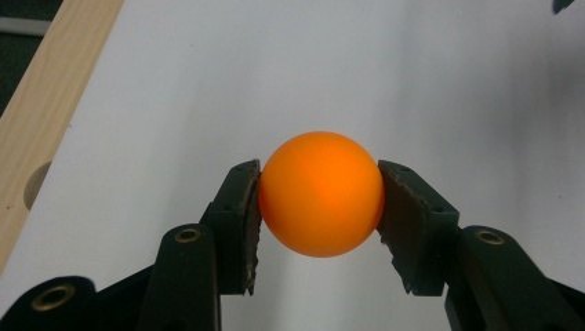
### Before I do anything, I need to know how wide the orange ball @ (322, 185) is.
1.4 inches

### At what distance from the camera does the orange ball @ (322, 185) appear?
2.9 inches

